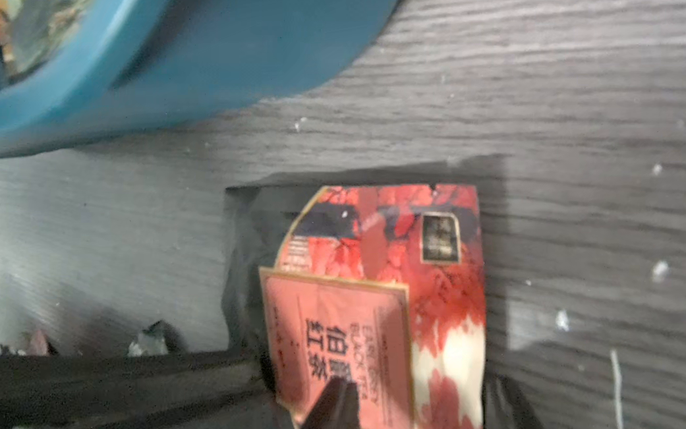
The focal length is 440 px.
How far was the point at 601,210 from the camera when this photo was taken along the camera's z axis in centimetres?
8.0

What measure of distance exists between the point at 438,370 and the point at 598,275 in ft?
0.131

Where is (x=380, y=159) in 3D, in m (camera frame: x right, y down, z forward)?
(0.010, -0.013, 0.113)

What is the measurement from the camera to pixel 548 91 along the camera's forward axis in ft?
0.274

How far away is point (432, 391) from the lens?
0.338 feet

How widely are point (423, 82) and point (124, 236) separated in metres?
0.140

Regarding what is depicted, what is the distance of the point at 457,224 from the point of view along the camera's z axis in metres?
0.095

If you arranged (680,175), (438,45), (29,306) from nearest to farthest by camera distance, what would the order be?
(680,175)
(438,45)
(29,306)

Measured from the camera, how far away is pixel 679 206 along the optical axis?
0.234ft

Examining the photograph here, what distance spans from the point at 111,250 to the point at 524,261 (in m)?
0.167

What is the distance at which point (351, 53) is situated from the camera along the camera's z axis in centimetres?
10.8

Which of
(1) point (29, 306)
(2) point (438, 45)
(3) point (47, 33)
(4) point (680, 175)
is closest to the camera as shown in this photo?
(4) point (680, 175)

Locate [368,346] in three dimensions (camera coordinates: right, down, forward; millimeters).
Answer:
(7, 28, 111)

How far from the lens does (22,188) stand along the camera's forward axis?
9.80 inches

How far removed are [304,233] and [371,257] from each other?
0.023m

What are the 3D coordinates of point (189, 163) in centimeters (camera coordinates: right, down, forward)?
(-5.0, -1.8, 16.4)

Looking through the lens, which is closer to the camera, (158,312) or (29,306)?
(158,312)

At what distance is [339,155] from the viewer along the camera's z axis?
122 mm

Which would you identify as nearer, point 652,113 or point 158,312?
point 652,113

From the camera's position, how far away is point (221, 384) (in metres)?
0.128

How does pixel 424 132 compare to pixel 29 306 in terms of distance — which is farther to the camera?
pixel 29 306

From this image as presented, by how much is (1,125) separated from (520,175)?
92 mm
